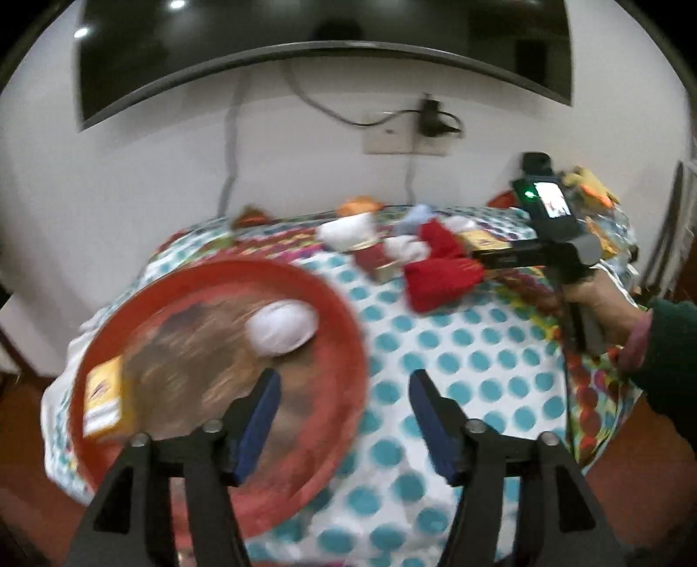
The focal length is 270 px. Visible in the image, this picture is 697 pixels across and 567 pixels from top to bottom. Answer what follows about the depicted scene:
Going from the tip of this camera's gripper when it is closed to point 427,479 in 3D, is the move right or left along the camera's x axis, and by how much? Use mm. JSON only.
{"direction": "right", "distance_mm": 62}

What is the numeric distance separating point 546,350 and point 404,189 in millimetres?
405

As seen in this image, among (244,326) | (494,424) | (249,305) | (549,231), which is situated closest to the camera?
(494,424)

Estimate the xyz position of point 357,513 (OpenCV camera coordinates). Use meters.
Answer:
(0.010, 0.148, 0.145)

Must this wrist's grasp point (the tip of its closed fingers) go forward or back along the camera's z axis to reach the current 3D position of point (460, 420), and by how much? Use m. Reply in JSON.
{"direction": "back", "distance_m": 0.053}

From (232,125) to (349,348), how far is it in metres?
0.427

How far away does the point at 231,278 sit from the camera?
33.6 centimetres

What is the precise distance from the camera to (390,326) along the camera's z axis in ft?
0.921

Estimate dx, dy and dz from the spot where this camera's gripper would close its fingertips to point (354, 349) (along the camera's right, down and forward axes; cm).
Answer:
(0.8, 0.4, 8.3)

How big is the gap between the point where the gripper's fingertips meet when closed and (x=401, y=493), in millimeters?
114

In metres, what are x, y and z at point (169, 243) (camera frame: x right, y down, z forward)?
(-0.321, -0.106, 0.409)

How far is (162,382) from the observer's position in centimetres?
22.5

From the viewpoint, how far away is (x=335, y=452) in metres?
0.148

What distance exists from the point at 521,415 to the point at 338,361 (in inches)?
7.16

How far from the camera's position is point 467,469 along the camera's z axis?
2.31 inches

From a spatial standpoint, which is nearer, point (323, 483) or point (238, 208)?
point (323, 483)

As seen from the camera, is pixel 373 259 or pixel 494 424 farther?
pixel 373 259

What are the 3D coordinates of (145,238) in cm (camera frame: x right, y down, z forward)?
(-44.3, -14.0, 46.7)

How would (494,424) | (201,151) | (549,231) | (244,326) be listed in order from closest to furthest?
1. (494,424)
2. (549,231)
3. (244,326)
4. (201,151)

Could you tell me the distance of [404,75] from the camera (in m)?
0.346

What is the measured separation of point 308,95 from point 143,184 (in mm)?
367

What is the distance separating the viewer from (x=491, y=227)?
0.461m

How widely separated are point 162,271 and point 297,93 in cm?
37.4

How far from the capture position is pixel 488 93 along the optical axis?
366 mm

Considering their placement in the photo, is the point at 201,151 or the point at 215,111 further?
the point at 201,151

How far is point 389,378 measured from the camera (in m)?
0.232

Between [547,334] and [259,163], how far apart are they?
0.526 metres
